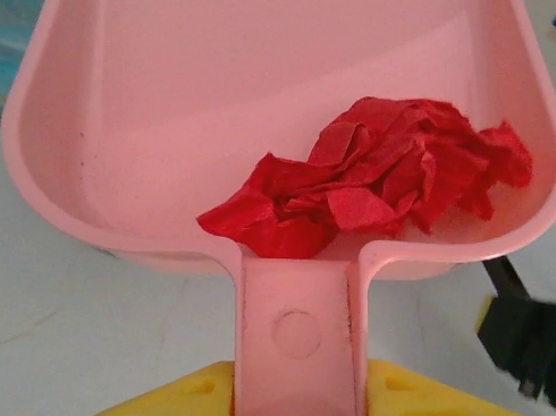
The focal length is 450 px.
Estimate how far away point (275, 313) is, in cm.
8.5
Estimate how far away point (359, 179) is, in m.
0.11
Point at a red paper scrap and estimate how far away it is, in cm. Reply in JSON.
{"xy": [395, 163], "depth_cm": 10.9}
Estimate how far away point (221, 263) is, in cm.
8.7
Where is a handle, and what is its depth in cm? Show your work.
Position in the image: (298, 382)
Edges: (236, 375), (362, 375)
Apparent size = 362 − 236 = 126 px
Real size ≈ 2.3 cm
Depth = focal length × real size ÷ apparent size = 450 × 2.3 ÷ 126 = 8.2 cm
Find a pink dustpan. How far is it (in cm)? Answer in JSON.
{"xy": [177, 65], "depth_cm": 14.5}
